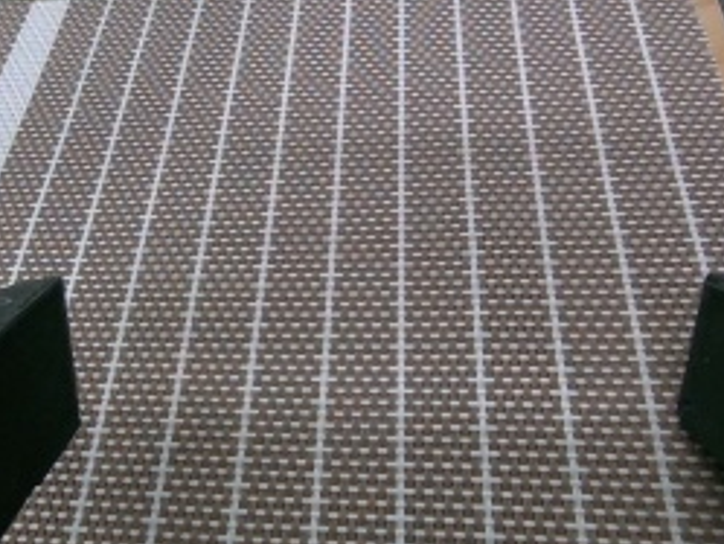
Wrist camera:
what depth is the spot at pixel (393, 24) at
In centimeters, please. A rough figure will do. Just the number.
15
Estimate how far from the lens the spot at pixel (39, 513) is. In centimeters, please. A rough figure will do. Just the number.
10
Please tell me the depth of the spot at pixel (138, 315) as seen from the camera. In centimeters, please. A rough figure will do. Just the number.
12
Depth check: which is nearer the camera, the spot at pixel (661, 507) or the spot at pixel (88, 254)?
spot at pixel (661, 507)
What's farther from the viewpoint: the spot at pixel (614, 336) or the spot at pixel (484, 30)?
spot at pixel (484, 30)
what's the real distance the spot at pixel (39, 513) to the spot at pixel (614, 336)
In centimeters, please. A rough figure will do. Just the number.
10
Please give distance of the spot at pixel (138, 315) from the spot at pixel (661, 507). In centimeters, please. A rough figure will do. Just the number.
9
